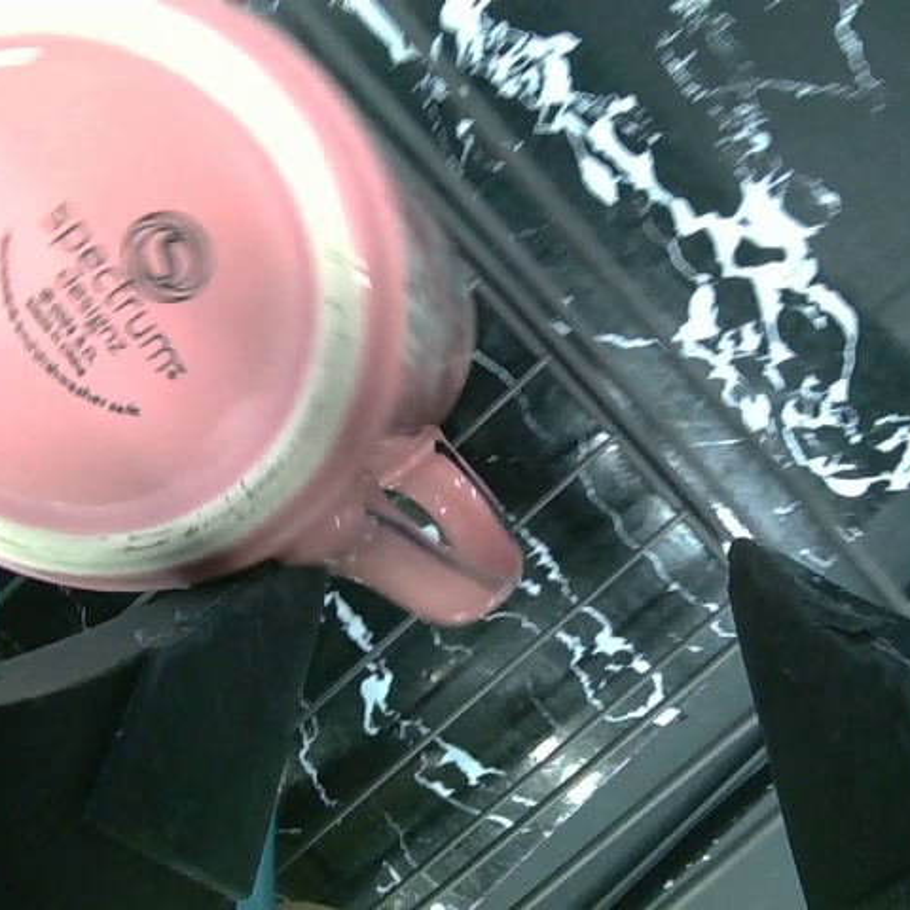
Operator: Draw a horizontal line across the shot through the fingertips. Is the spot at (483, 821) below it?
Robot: Yes.
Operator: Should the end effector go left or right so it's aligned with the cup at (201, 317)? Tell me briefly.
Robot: Left, no doubt.
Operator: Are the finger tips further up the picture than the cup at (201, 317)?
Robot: No.
